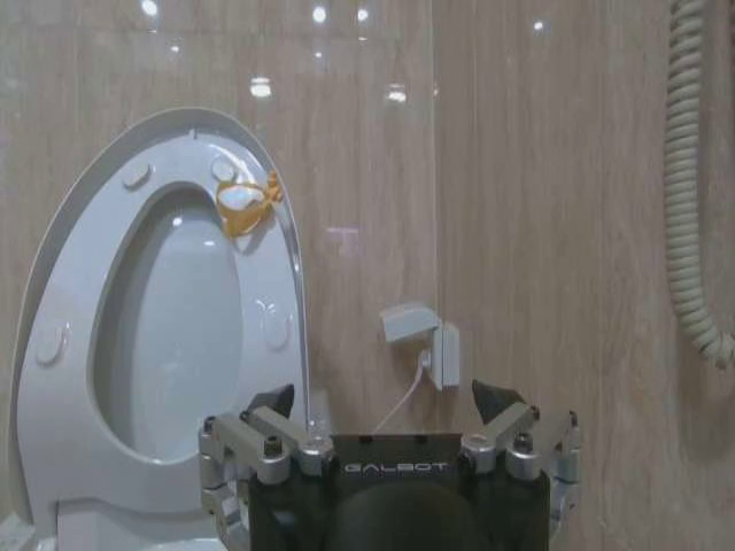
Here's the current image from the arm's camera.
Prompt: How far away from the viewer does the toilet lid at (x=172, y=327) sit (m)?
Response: Around 0.563 m.

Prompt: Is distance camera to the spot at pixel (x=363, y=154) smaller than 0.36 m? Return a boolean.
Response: False

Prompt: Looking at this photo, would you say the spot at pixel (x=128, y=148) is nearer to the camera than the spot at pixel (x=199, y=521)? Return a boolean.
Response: False

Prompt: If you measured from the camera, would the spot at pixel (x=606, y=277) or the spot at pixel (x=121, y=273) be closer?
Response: The spot at pixel (x=606, y=277), it seems.

